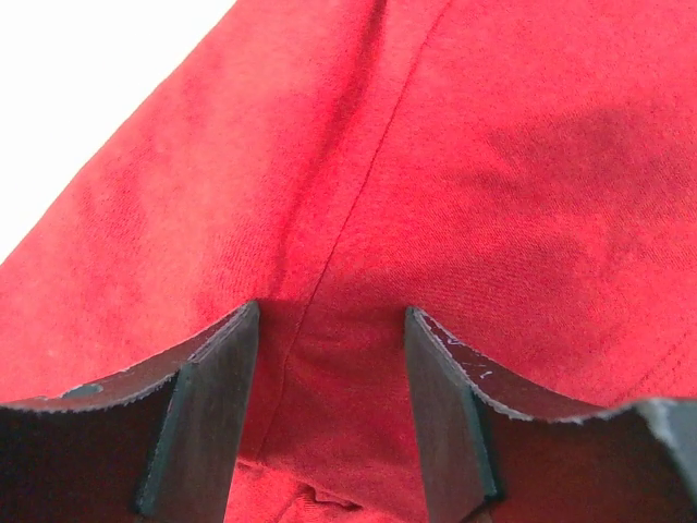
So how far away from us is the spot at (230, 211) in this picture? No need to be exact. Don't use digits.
Fourteen centimetres
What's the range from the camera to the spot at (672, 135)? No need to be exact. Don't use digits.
Fifteen centimetres
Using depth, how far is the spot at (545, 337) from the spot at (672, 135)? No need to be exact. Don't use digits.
Eight centimetres
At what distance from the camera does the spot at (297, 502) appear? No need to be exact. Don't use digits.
Seventeen centimetres
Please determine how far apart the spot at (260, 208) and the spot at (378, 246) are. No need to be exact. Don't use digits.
Four centimetres
